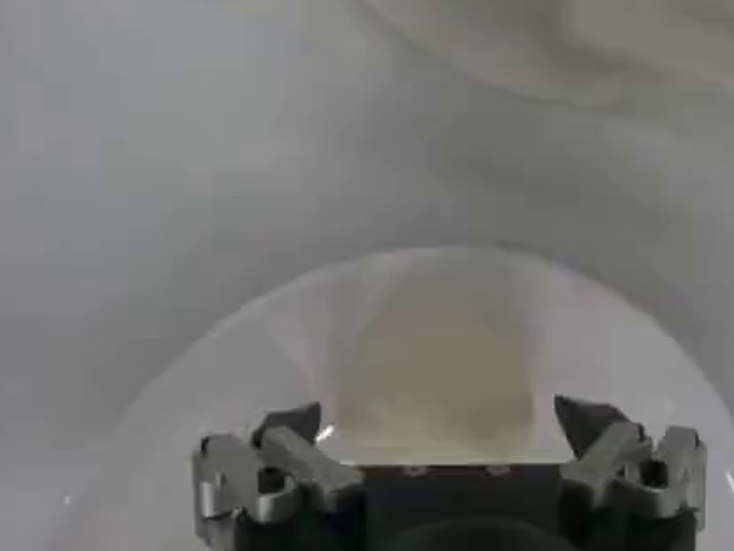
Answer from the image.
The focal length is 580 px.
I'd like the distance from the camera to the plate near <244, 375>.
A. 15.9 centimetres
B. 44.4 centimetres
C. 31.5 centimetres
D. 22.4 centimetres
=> D. 22.4 centimetres
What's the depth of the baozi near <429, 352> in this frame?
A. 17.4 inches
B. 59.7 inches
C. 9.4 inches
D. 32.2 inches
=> C. 9.4 inches
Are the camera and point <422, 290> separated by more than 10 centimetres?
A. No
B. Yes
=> B. Yes
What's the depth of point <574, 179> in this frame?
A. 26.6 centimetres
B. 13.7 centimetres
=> A. 26.6 centimetres
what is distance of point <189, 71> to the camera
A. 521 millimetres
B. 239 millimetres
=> B. 239 millimetres
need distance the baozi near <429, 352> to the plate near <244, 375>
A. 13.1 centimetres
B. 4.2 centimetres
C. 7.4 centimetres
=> C. 7.4 centimetres
